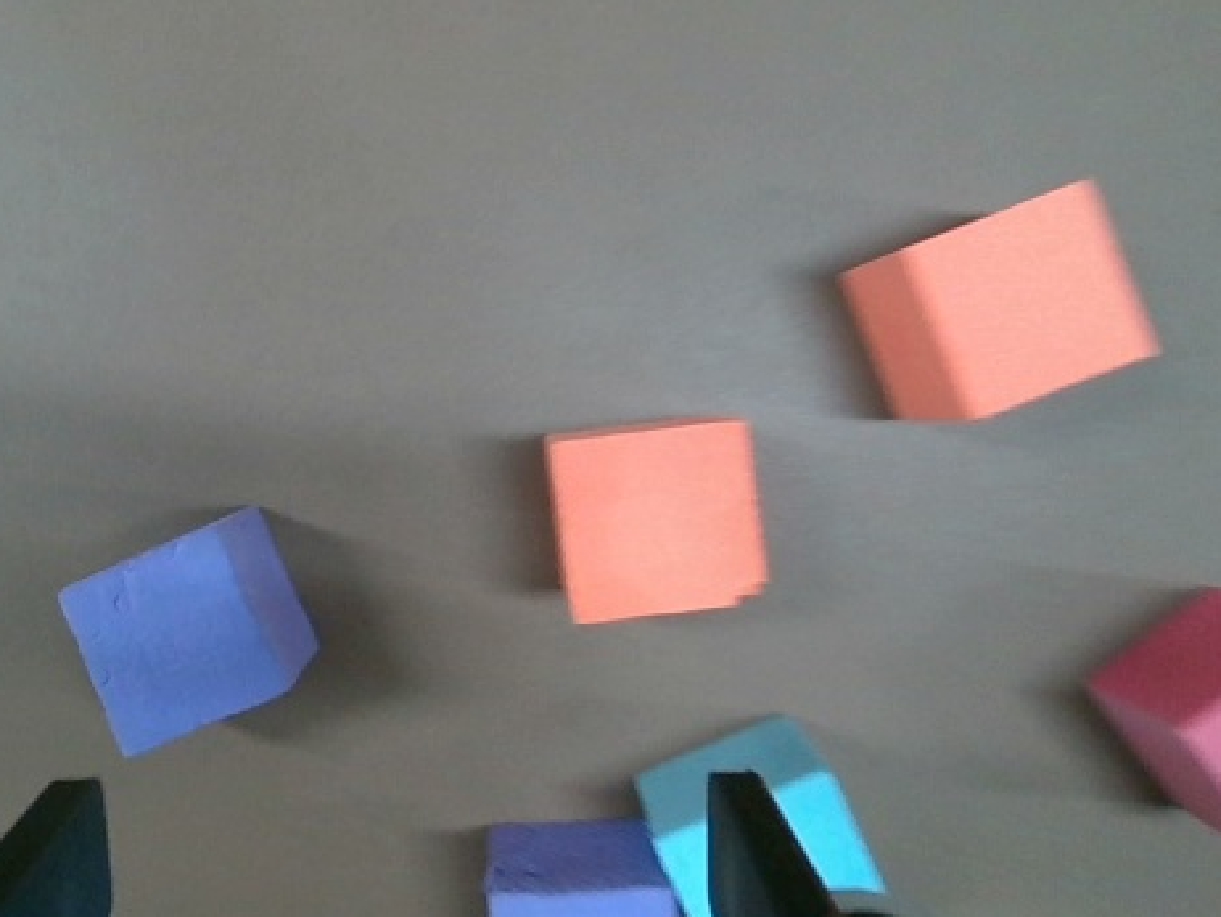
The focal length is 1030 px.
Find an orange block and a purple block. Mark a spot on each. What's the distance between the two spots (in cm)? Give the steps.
Orange block: at (1008, 307), depth ≈ 31.7 cm
Purple block: at (191, 630), depth ≈ 32.9 cm
Gap across the image ≈ 27.7 cm
Depth gap = 32.9 − 31.7 = 1.2 cm
Distance = √(gap across the image² + depth gap²) = √(27.7² + 1.2²) = 27.7 cm
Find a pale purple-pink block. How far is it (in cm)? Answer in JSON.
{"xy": [1206, 696], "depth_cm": 32.2}
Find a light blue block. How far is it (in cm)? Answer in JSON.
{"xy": [773, 749], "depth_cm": 35.7}
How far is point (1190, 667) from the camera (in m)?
0.341
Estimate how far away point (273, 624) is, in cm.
34.3
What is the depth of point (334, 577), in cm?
38.7
